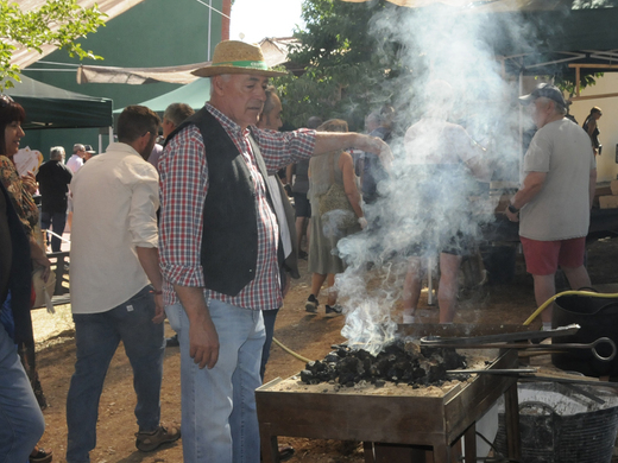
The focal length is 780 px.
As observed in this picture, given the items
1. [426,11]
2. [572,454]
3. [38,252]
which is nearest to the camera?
[572,454]

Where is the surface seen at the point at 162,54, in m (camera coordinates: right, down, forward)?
(-4.39, -5.38, 24.32)

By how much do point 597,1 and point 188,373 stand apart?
605 cm

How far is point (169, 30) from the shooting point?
24.3 m

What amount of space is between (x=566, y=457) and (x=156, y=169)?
3.04 metres

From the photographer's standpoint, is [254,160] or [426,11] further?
[426,11]

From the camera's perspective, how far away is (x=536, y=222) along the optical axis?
5.95 metres

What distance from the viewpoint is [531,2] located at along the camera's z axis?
7.75 meters

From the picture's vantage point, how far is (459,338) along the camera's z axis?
130 inches

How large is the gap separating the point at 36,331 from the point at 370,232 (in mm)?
3563

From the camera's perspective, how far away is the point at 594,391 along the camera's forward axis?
4279 millimetres

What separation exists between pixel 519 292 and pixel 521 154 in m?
1.66

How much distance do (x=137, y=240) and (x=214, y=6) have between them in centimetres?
2121

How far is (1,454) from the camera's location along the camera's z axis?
335 centimetres

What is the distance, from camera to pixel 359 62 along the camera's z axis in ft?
53.0

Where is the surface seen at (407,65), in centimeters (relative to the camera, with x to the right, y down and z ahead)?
(128, -215, 1004)

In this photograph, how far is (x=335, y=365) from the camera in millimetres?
3117

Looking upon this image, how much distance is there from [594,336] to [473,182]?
261 centimetres

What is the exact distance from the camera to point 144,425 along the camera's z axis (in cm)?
505

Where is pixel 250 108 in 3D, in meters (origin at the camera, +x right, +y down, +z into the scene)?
(-0.25, -0.54, 3.48)

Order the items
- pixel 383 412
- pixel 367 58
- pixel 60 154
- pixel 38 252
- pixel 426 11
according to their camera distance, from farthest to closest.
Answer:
pixel 367 58
pixel 60 154
pixel 426 11
pixel 38 252
pixel 383 412

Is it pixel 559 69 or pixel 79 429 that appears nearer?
pixel 79 429

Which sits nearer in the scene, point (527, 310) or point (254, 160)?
point (254, 160)
